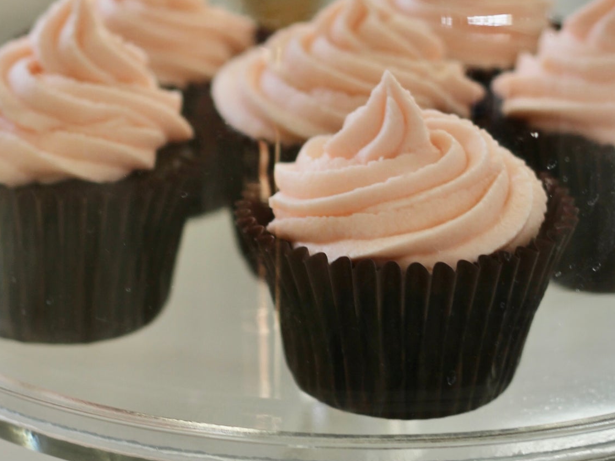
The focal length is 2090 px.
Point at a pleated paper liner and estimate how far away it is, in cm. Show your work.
Location: (406, 320)
Edge pixels: (282, 325), (535, 311)
Apparent span = sqrt((535 - 282)**2 + (325 - 311)**2) = 253 px
Physical span ~ 5.6 cm
Depth = focal length * physical span / apparent span = 2090 * 5.6 / 253 = 46.3 cm
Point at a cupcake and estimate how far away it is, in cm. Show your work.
Location: (406, 259)
Edge pixels: (394, 417), (408, 92)
Apparent span = sqrt((408 - 394)**2 + (417 - 92)**2) = 325 px
Physical span ~ 7.1 cm
Depth = focal length * physical span / apparent span = 2090 * 7.1 / 325 = 45.7 cm
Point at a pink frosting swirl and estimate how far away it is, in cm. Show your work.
Location: (406, 187)
Edge pixels: (277, 183), (544, 192)
Apparent span = sqrt((544 - 277)**2 + (192 - 183)**2) = 267 px
Physical span ~ 5.8 cm
Depth = focal length * physical span / apparent span = 2090 * 5.8 / 267 = 45.4 cm
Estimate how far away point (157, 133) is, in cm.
49.9
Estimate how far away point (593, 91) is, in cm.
48.8
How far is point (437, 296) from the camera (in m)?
0.450
